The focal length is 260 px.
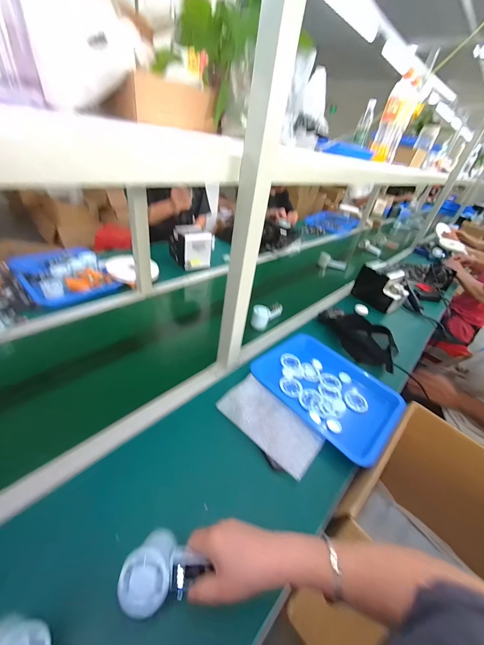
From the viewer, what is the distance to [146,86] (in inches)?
16.47

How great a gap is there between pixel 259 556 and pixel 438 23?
291.5 cm

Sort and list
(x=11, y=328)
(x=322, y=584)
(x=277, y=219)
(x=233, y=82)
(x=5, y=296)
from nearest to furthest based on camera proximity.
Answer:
(x=322, y=584) → (x=233, y=82) → (x=11, y=328) → (x=5, y=296) → (x=277, y=219)

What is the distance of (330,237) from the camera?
5.508 feet

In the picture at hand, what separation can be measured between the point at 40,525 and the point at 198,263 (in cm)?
91.1

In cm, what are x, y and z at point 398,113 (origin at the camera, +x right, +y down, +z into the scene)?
(48.3, -64.4, 78.7)

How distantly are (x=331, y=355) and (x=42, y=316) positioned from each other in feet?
2.820

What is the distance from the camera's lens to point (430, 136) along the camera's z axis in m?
1.111

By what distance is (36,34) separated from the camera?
289 mm

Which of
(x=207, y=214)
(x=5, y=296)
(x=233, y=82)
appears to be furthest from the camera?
(x=207, y=214)

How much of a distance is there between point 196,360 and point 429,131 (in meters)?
1.379

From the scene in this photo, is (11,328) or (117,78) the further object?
(11,328)

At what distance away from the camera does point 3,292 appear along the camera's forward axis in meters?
0.773

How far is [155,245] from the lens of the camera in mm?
1162

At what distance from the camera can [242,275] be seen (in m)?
0.514

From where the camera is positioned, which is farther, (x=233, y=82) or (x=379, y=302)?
(x=379, y=302)

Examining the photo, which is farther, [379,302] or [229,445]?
[379,302]

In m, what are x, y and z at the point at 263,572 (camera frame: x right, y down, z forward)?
(0.025, 0.290, 0.300)

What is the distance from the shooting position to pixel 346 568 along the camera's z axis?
1.216ft

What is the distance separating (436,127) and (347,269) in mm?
1074

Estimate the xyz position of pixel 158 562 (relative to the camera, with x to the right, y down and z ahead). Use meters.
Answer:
(-0.100, 0.287, 0.308)

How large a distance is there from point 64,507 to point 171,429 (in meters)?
0.211

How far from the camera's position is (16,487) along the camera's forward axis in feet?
1.345
